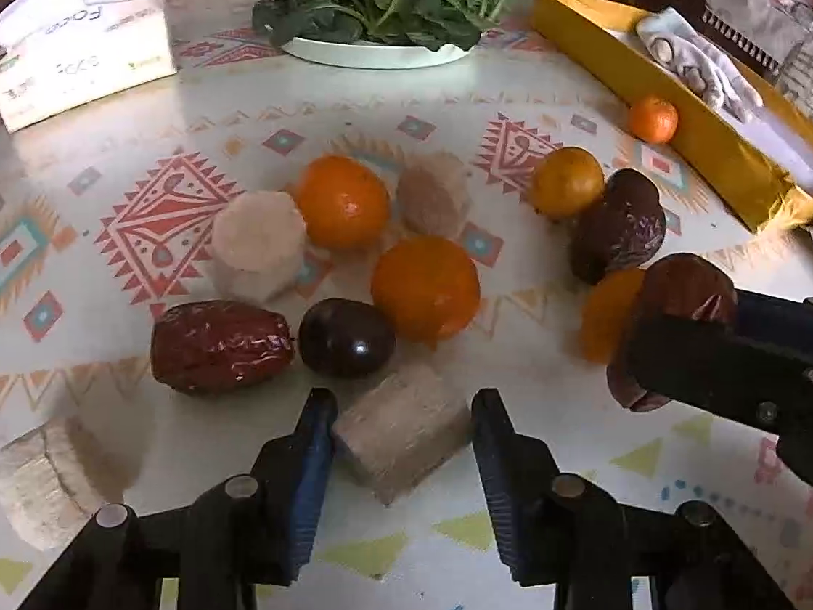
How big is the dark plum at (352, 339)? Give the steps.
Physical span ~ 2.8 cm
Endpoints: (298, 332), (396, 346)
Span in pixels = sqrt((396 - 298)**2 + (346 - 332)**2) = 99 px
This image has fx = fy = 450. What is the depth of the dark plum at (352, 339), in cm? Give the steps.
Distance = focal length * physical span / span in pixels = 450 * 2.8 / 99 = 12.7 cm
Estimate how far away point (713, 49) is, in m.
0.330
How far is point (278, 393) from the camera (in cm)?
13.2
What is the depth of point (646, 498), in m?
0.117
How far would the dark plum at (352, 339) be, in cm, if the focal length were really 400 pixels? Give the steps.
Distance = focal length * physical span / span in pixels = 400 * 2.8 / 99 = 11.3 cm
